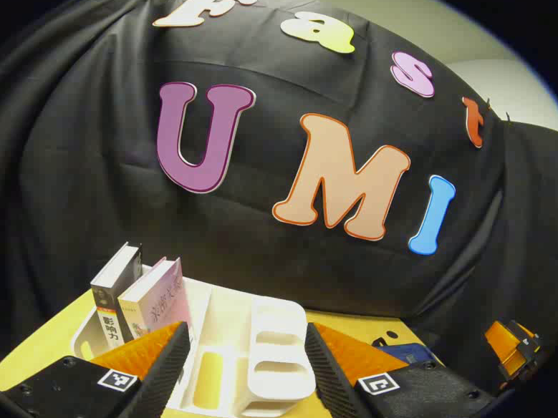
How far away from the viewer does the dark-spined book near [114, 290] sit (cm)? About 21.0 centimetres
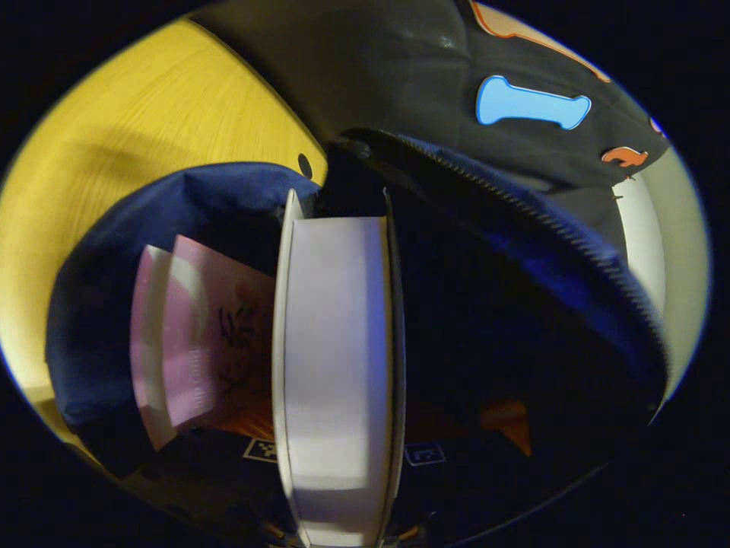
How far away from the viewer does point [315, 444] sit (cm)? About 5.3 centimetres
